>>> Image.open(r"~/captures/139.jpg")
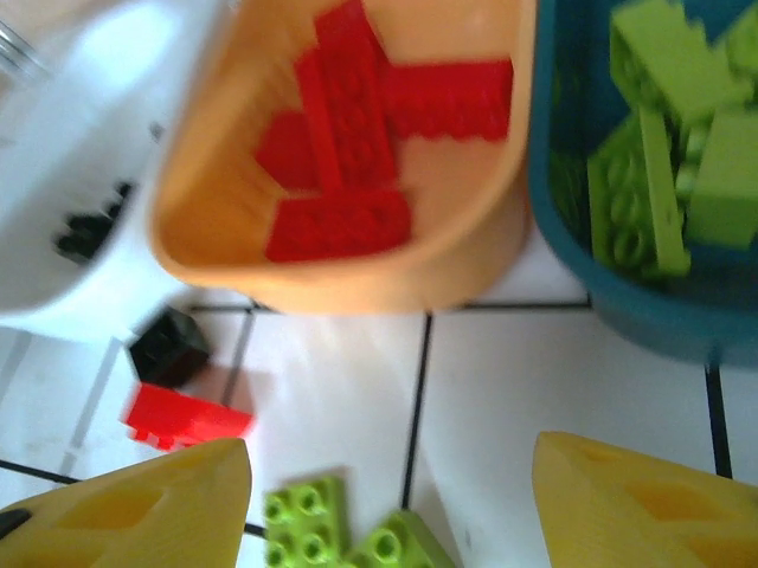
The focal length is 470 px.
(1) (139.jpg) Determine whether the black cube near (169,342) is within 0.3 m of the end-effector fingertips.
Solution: Yes
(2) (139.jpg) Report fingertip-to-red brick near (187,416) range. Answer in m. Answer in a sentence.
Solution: The red brick near (187,416) is 0.13 m away.
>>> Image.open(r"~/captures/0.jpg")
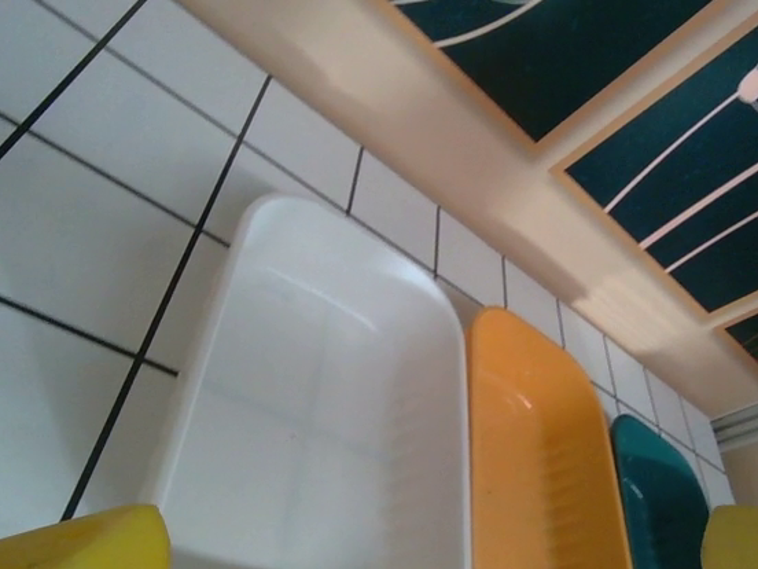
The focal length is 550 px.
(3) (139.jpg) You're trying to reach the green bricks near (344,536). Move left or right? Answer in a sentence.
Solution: Pretty sure it's left.
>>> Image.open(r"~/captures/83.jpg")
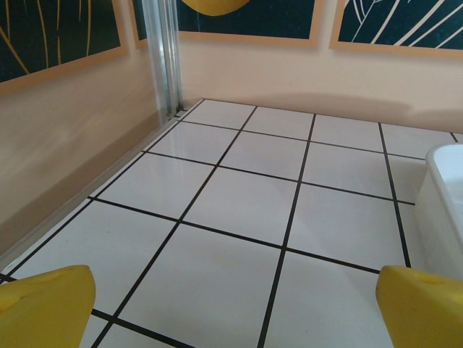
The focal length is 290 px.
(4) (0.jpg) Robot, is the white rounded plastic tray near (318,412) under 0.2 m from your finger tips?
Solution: No
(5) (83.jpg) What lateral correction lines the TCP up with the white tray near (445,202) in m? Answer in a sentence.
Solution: It's 0.15 m right.
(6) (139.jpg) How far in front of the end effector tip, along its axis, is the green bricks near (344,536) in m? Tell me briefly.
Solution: About 0.04 m, forward only.
